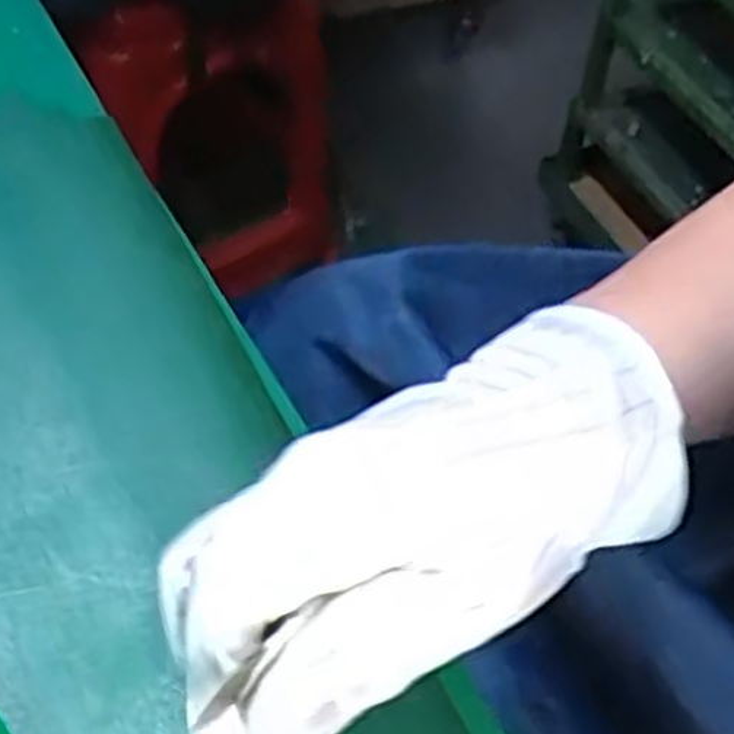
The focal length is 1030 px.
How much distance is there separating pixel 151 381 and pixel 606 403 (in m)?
0.171

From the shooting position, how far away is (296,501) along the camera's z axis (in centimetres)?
24.7

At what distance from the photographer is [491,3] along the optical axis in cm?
174.2

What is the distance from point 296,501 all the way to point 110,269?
7.72 inches

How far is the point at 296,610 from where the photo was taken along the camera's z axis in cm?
22.9

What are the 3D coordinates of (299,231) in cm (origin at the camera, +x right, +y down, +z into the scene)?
(-8.4, -16.3, 126.1)

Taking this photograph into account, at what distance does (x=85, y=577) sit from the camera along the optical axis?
310mm

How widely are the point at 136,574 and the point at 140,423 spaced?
0.063 m

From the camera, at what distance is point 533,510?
247 millimetres

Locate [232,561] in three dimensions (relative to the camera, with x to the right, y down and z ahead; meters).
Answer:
(-0.031, 0.045, 0.235)

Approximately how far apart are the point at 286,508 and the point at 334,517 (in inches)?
0.47

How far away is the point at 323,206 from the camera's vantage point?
1271 millimetres

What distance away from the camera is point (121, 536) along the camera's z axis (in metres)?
0.320

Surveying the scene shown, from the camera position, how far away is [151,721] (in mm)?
281

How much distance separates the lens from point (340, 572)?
0.235 m

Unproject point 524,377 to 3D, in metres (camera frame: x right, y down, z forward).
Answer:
(0.039, 0.003, 0.271)

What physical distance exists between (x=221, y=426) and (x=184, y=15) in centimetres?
74.2
